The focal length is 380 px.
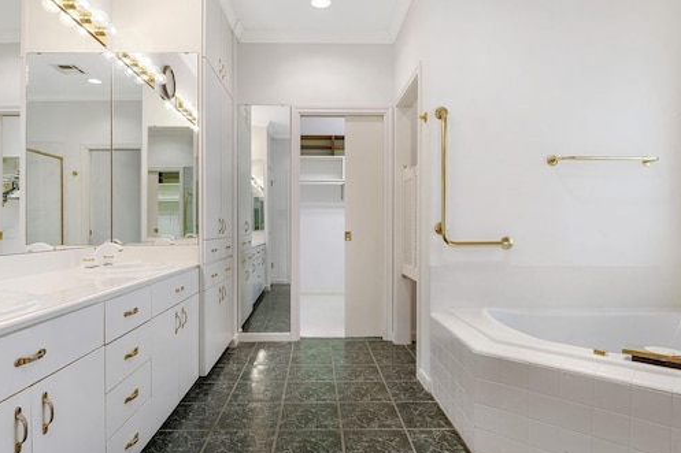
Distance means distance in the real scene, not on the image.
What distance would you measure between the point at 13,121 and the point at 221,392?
1772mm

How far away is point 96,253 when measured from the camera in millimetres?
2088

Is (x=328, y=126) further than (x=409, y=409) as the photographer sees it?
Yes

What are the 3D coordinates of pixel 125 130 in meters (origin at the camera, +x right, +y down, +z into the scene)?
(-1.37, -0.60, 2.37)

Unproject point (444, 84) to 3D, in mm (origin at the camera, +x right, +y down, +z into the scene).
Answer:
(618, -849, 2365)

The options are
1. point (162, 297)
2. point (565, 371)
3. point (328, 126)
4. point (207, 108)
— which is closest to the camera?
point (565, 371)

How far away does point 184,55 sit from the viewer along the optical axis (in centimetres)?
253

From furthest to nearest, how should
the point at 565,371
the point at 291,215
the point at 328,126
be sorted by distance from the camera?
the point at 328,126
the point at 291,215
the point at 565,371

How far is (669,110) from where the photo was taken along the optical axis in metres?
2.47

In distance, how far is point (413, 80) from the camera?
2787 mm

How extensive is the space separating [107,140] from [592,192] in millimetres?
2973

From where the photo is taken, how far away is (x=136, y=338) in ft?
5.03

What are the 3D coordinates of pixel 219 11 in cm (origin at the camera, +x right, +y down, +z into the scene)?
(-91, -160, 288)

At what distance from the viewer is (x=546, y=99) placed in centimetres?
242

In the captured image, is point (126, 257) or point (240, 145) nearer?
point (126, 257)

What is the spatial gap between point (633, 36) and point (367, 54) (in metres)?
1.89

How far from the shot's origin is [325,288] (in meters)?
6.04

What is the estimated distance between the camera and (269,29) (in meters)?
3.38

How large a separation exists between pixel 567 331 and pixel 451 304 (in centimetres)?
68

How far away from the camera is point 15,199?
5.11 ft

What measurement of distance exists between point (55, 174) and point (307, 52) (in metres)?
2.34

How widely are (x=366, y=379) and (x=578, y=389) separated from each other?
4.50 feet

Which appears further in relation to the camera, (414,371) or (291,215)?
(291,215)
